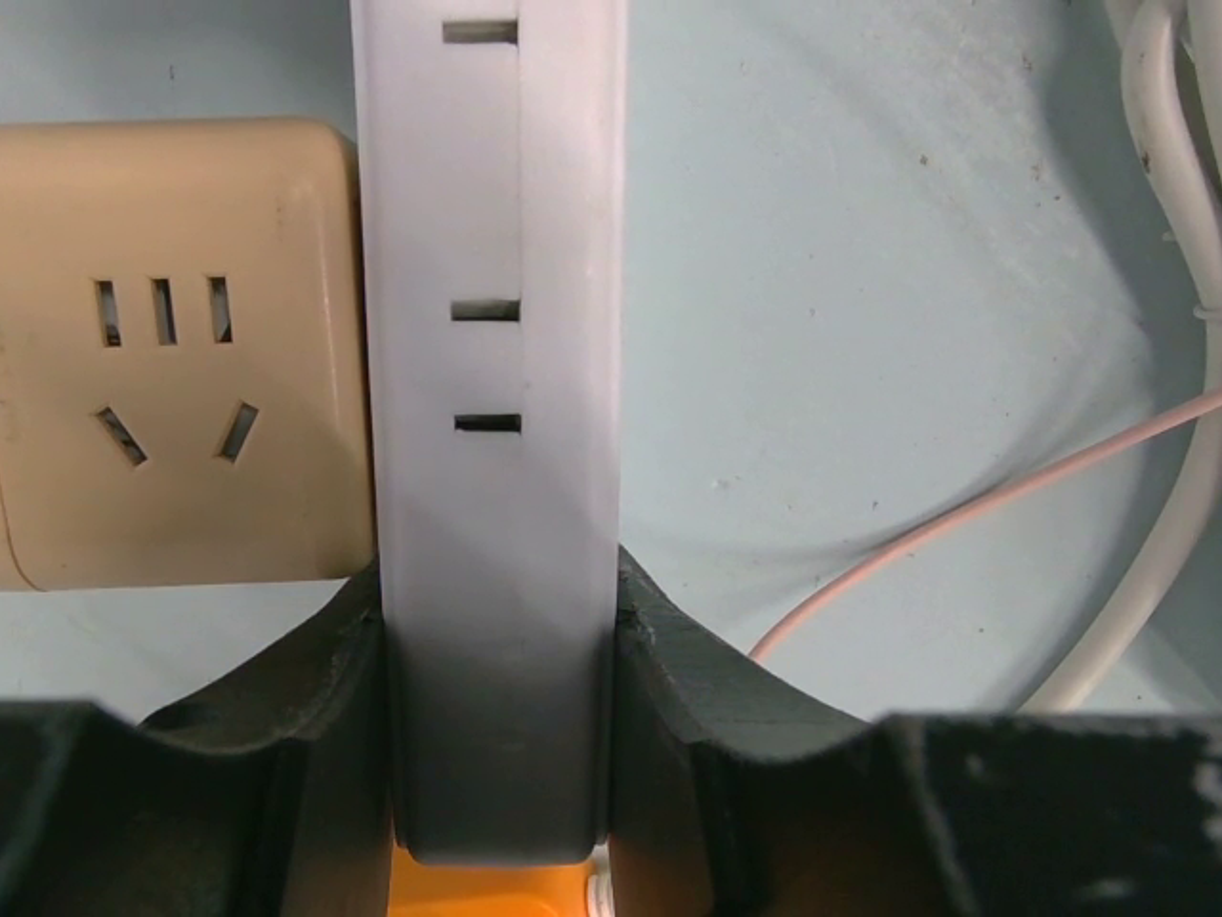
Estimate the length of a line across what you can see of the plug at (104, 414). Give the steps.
True span ≈ 5.4 cm
Opposite edges: (91, 124), (112, 586)
Apparent span = √((112 - 91)² + (586 - 124)²) = 462 px
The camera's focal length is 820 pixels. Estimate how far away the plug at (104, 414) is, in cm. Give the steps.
Distance = focal length × true span / apparent span = 820 × 5.4 / 462 = 9.6 cm
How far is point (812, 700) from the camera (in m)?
0.078
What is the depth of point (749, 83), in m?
0.156
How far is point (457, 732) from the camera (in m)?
0.107
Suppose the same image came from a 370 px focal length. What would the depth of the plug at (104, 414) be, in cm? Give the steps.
Distance = focal length × true span / apparent span = 370 × 5.4 / 462 = 4.3 cm
